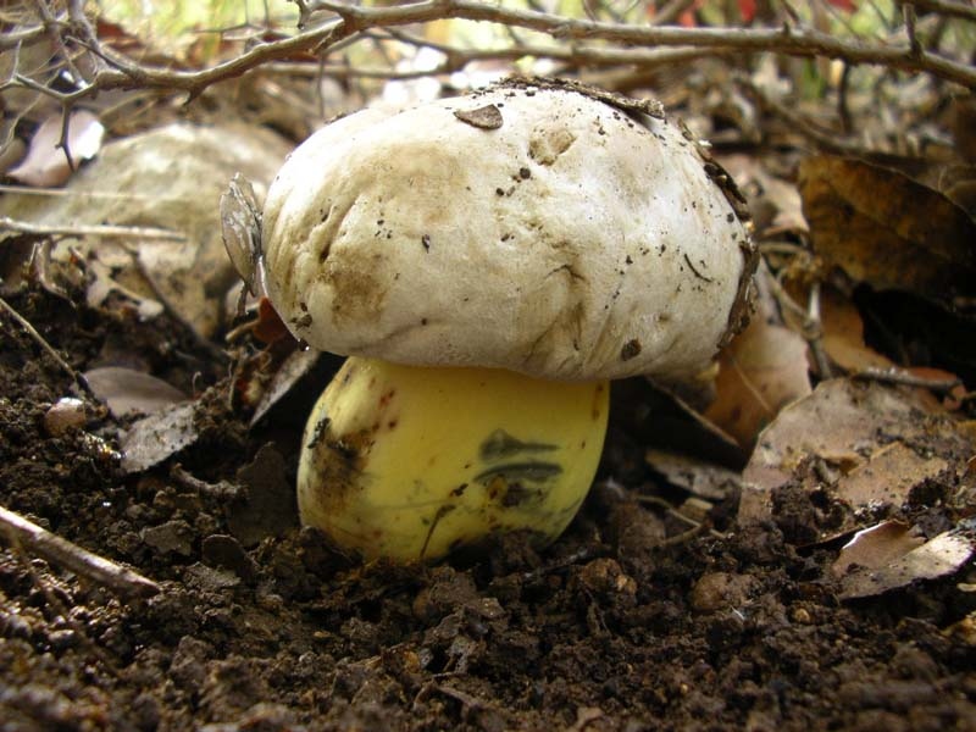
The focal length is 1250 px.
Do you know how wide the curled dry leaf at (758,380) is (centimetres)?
approx. 2.1 cm
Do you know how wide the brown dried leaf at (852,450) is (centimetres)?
approx. 3.3 cm
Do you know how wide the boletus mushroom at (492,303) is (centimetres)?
approx. 9.9 cm
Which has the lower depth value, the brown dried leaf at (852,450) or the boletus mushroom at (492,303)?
the boletus mushroom
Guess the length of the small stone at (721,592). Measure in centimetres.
approx. 1.2 cm
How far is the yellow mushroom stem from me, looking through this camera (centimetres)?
approx. 25.0 cm
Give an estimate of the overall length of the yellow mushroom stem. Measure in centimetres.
approx. 6.1 cm
